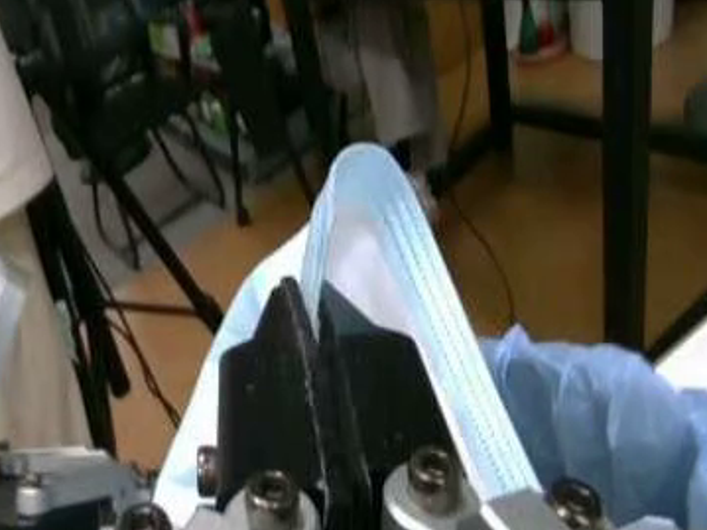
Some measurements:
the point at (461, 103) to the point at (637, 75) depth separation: 1.58 m.
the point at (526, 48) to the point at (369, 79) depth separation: 1.20 m.
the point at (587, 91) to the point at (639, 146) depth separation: 1.38 m.
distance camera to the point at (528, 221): 2.04 m.
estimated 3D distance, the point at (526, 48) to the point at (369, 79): 1.42 m.
